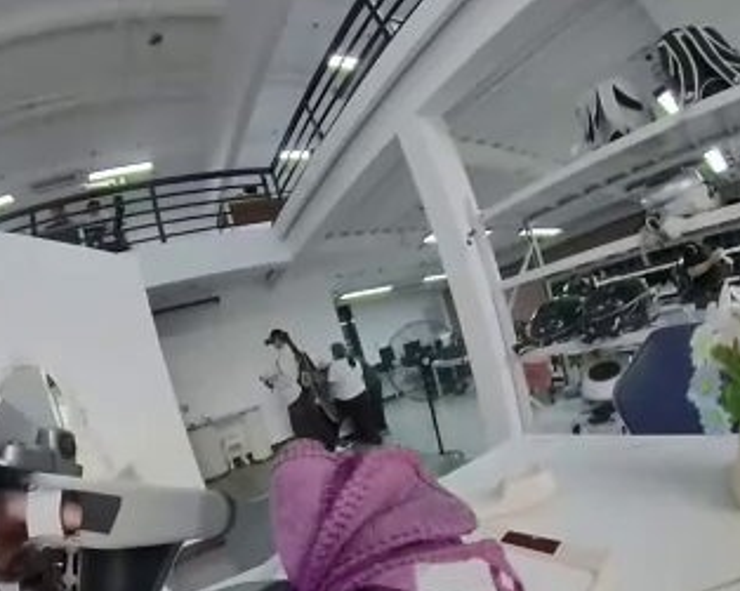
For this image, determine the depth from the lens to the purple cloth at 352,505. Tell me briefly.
Depth: 0.09 metres.
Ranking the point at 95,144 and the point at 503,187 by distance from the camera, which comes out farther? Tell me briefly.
The point at 95,144 lies farther out.
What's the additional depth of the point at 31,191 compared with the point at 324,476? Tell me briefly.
Roughly 4.56 metres.
